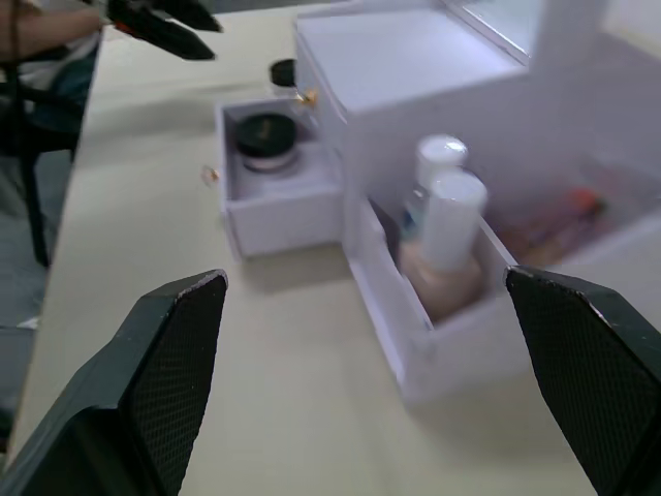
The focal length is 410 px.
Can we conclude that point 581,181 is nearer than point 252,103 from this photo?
Yes

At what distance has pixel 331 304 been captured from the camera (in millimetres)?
286

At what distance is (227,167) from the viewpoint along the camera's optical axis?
1.048ft

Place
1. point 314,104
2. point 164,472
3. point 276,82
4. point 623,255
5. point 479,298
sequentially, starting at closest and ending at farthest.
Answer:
point 164,472 < point 623,255 < point 479,298 < point 314,104 < point 276,82

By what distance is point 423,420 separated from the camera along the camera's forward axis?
9.08 inches

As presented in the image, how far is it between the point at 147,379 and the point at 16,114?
125.8 centimetres

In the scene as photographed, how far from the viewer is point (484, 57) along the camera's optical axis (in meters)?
0.270

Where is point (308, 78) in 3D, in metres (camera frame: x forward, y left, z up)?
(0.308, 0.018, 0.123)

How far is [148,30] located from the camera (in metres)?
0.401

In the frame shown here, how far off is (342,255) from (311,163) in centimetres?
10.0

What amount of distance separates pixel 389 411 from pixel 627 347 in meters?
0.189

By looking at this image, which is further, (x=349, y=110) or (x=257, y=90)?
(x=257, y=90)

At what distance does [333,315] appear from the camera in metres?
0.280

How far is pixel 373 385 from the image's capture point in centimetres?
24.5

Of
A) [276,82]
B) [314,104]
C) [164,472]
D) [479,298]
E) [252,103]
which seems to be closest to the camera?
[164,472]

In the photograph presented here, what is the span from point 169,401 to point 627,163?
31.5 centimetres

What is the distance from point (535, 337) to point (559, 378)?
1.1 cm

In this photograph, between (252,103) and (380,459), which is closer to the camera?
(380,459)

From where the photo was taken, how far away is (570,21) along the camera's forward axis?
0.220m

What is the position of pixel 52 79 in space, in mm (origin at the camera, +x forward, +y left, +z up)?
(1008, 694, 402)

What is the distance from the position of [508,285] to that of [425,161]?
0.121m

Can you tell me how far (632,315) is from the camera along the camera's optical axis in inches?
2.76

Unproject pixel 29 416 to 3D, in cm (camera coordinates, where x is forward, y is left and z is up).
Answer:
(23.7, 17.7, -10.2)
